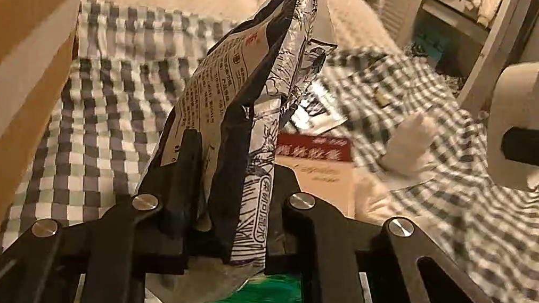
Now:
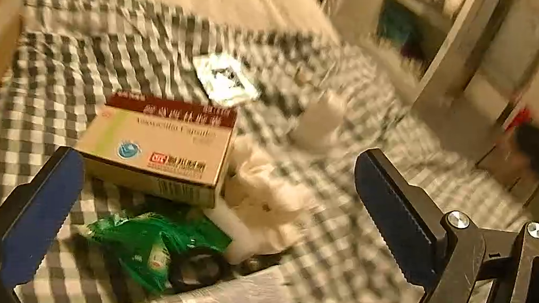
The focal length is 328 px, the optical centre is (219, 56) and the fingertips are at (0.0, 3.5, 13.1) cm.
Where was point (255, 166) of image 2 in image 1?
[377, 201]
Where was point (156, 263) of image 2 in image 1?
out of view
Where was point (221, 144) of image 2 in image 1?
[347, 181]
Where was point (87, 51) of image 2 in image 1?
[152, 79]
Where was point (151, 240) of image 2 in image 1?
out of view
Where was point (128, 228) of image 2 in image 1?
[245, 297]
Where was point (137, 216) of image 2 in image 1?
[252, 279]
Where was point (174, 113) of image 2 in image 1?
[282, 149]
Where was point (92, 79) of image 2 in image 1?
[163, 110]
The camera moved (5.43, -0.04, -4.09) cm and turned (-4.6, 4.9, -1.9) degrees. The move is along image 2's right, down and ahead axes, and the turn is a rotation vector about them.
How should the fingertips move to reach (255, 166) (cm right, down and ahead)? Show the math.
Match in image 1: (377, 201)
Lens distortion: too large to triangulate
Depth ≈ 22.9 cm
Right of the camera ≈ 2.7 cm
Down from the camera ≈ 8.0 cm
Offset = (right, down, depth) - fingertips = (2.7, 8.0, 22.9) - (0.0, 3.5, 13.1) = (2.7, 4.5, 9.8) cm
Would closing now pinch that exact spot? no
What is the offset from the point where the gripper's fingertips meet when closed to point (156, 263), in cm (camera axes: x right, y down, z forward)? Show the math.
Match in image 1: out of view, so can't triangulate
Depth ≈ 15.6 cm
Right of the camera ≈ -3.6 cm
Down from the camera ≈ 11.7 cm
Offset = (right, down, depth) - fingertips = (-3.6, 11.7, 15.6) - (0.0, 3.5, 13.1) = (-3.6, 8.2, 2.5) cm
Would closing now pinch that exact spot? no
